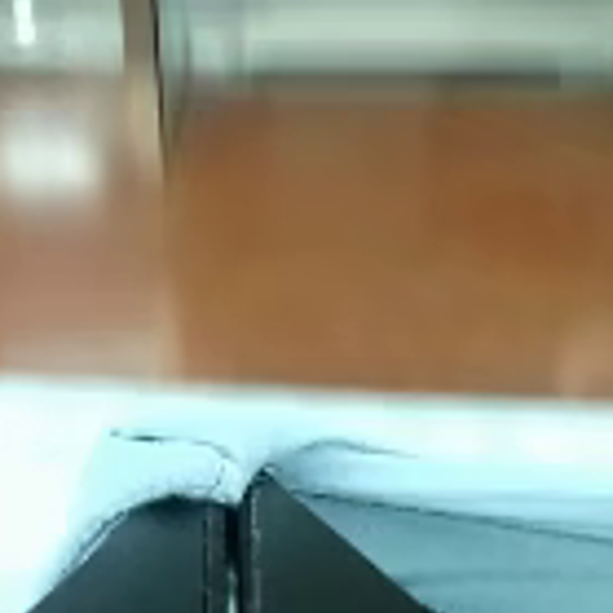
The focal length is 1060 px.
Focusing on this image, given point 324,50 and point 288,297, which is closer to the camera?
point 288,297

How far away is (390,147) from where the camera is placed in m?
1.32

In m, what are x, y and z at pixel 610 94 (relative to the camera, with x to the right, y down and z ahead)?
(0.399, -0.278, 1.427)

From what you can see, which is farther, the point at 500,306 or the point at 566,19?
the point at 566,19

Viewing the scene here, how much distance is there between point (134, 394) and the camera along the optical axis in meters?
0.90

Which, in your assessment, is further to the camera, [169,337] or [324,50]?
[324,50]

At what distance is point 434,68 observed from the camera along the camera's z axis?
149.0cm

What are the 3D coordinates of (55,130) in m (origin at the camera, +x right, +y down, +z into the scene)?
(-0.322, -0.227, 1.351)

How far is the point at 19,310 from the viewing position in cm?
106.3

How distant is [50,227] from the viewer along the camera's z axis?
3.867 ft

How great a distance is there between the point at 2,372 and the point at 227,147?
462mm

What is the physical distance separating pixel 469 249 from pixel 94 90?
591 mm

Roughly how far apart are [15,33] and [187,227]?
21.04 inches

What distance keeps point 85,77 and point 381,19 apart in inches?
16.64

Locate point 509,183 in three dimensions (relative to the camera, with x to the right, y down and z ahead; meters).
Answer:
(0.236, -0.144, 1.260)

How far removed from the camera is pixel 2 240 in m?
1.16

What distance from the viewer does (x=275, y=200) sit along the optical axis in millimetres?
1225

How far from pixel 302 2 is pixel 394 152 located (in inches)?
12.56

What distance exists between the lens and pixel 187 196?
4.045ft

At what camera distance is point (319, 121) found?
54.12 inches

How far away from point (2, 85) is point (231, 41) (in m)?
0.33
